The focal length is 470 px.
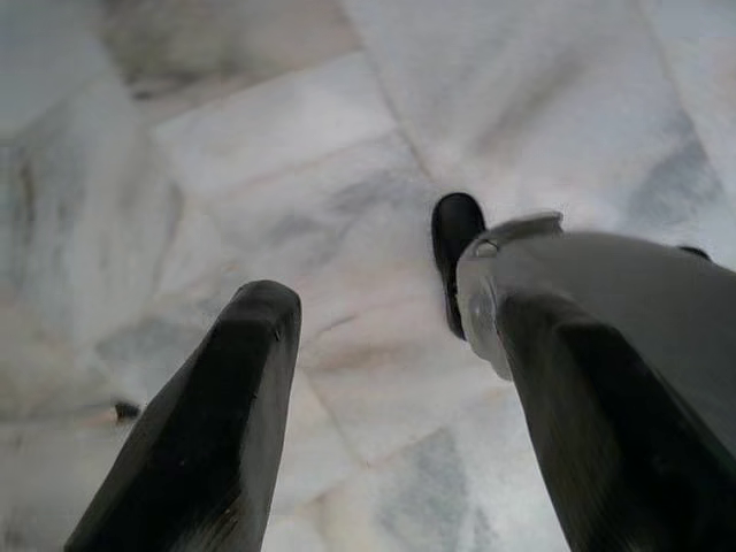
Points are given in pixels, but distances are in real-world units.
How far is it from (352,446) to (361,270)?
25.4 centimetres

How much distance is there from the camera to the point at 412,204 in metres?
0.617

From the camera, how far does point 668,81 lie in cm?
58.2

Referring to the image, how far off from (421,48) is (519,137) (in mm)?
167

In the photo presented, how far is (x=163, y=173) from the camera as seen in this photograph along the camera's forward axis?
2.099ft

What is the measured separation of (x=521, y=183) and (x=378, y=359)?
30.2 cm

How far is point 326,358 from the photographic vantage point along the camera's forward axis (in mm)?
655

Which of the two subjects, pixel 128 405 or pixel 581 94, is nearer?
pixel 581 94

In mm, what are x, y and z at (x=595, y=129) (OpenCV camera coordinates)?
(280, -186, 592)

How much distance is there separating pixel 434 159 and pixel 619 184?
242 millimetres

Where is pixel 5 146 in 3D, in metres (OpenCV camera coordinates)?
(-0.536, -0.188, 0.674)

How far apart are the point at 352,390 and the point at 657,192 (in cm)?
48.3

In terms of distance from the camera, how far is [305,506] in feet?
2.257

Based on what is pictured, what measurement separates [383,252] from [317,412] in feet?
0.811

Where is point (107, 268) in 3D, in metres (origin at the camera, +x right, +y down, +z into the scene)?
(-0.383, -0.010, 0.666)

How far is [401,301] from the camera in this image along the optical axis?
25.03 inches

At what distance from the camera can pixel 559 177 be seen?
1.977 ft

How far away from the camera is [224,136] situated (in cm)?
62.5

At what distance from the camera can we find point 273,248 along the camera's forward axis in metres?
0.640
